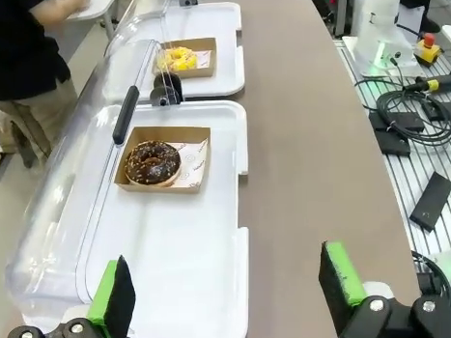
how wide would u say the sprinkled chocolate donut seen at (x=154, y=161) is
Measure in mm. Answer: 90 millimeters
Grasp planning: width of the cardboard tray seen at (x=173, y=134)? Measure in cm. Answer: 14.7 centimeters
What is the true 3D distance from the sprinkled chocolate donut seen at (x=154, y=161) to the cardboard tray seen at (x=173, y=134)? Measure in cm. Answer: 7.4 centimeters
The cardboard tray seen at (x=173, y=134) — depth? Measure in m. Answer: 0.621 meters
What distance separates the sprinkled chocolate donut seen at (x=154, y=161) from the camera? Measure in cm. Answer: 57.2 centimeters
